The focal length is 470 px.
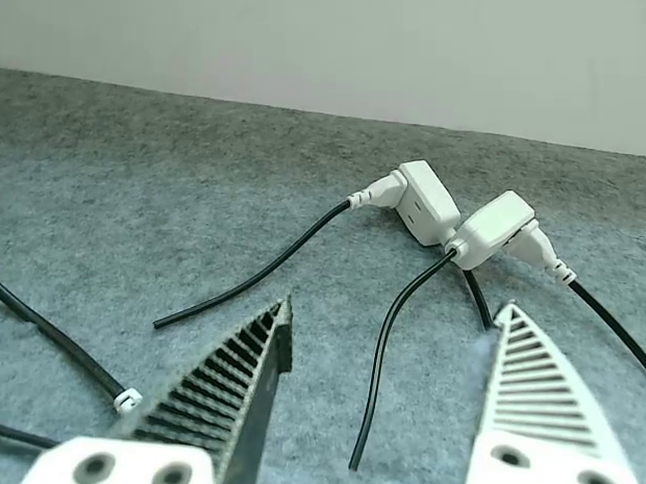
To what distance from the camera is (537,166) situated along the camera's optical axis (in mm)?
378

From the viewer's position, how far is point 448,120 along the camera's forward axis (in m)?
0.40

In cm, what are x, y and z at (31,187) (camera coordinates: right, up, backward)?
(-17.1, 3.2, -27.6)

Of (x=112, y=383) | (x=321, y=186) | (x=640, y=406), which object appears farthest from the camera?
(x=321, y=186)

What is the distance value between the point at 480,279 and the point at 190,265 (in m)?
0.16

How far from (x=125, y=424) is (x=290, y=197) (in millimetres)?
229

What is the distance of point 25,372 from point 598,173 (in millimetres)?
409

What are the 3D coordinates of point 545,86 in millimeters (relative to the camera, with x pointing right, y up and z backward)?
(181, 126, -385)

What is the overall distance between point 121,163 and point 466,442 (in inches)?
10.10

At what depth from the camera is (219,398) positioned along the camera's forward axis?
9.1cm

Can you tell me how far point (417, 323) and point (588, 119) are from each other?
11.06 inches

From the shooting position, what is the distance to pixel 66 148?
309 mm

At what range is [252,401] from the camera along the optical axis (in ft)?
0.31

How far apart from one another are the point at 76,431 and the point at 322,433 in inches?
3.67

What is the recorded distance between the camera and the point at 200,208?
0.928ft

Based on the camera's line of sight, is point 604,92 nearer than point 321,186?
No

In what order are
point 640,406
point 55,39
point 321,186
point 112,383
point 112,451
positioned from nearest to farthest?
point 112,451 → point 112,383 → point 640,406 → point 321,186 → point 55,39

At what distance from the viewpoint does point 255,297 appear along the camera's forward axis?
0.781ft

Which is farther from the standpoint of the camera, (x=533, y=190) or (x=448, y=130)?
(x=448, y=130)

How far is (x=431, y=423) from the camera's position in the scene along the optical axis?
0.657 feet

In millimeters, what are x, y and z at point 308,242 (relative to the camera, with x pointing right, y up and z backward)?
(-8, 0, -274)

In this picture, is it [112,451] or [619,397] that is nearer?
[112,451]

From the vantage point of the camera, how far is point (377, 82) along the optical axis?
382mm
